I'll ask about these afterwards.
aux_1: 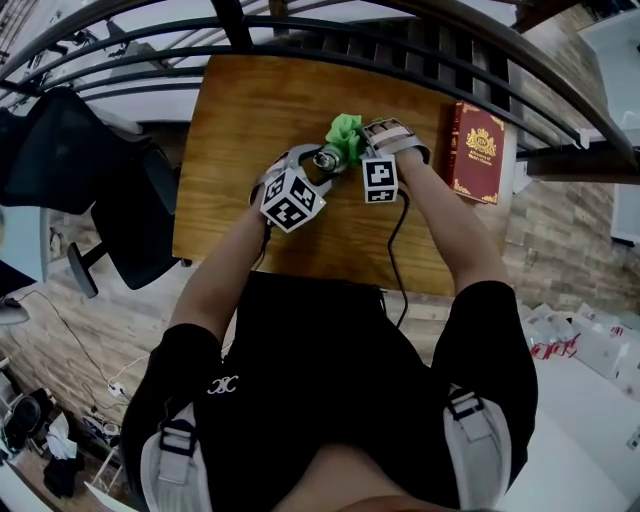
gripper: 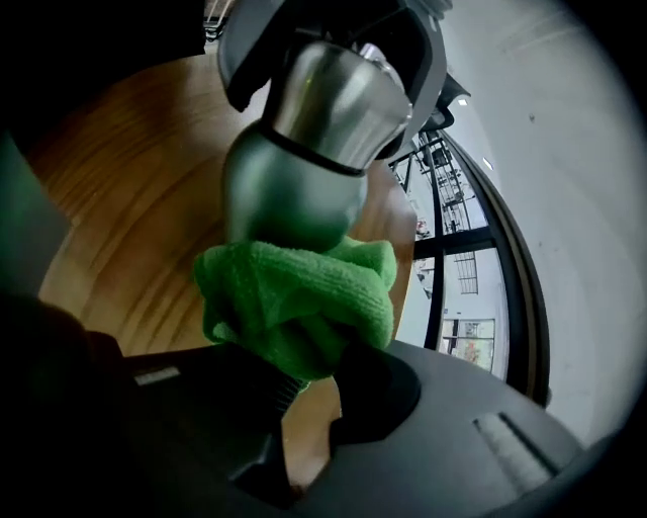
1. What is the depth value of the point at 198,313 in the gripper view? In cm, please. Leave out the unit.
10.0
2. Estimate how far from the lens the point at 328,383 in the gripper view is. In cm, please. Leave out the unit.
15.6
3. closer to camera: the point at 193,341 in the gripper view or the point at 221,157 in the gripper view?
point at 193,341 in the gripper view
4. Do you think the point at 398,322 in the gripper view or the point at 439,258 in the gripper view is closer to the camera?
point at 398,322 in the gripper view
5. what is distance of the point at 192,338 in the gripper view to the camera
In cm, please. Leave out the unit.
9.3
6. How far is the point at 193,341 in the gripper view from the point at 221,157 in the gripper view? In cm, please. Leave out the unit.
17.7
